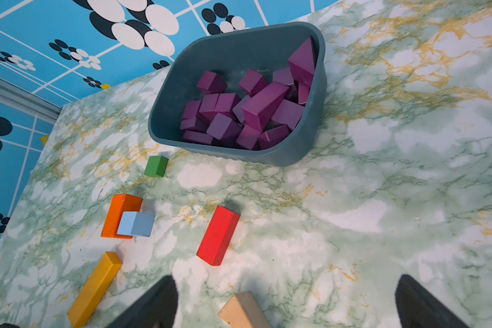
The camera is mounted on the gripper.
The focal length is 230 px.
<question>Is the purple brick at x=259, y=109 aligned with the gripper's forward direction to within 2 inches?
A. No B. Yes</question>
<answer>B</answer>
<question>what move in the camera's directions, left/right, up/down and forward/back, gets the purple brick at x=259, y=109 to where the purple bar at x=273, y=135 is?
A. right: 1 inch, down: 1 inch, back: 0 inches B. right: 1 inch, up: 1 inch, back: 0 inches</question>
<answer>A</answer>
